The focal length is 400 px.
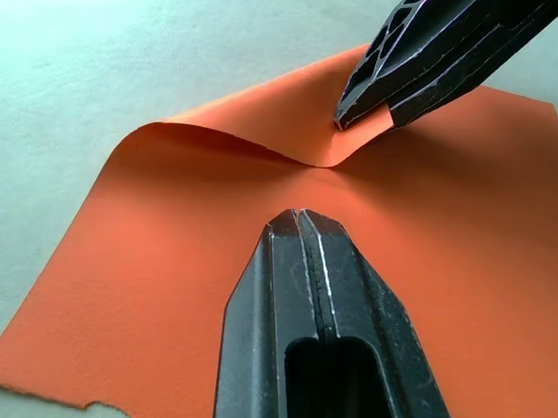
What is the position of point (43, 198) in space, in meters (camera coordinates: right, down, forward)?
(-0.060, -0.003, 0.100)

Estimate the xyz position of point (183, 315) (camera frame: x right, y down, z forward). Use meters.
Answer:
(-0.020, 0.023, 0.085)

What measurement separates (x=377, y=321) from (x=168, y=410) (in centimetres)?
4.2

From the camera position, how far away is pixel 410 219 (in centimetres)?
11.4

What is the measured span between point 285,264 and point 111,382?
1.60 inches

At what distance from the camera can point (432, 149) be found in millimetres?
132

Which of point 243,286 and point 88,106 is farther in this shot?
point 88,106

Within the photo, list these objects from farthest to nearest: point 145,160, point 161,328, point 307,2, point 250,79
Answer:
point 307,2 → point 250,79 → point 145,160 → point 161,328

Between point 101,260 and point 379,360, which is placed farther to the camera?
point 101,260

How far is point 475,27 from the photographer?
10.6 centimetres

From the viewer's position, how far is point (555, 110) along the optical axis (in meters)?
0.15

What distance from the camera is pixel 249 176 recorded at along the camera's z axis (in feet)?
0.37

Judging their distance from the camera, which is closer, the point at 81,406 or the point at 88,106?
the point at 81,406

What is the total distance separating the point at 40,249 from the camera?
0.09 m

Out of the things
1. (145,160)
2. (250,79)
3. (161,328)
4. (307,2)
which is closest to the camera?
(161,328)

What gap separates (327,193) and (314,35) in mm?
84

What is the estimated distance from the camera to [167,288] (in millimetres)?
88

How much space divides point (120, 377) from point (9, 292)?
33 millimetres

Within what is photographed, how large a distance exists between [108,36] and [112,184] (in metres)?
0.07

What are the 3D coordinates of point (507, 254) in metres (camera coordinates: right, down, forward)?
(0.063, 0.013, 0.111)

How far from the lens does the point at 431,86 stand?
0.11 meters

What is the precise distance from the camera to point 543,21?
0.11m

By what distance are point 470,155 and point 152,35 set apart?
0.12m
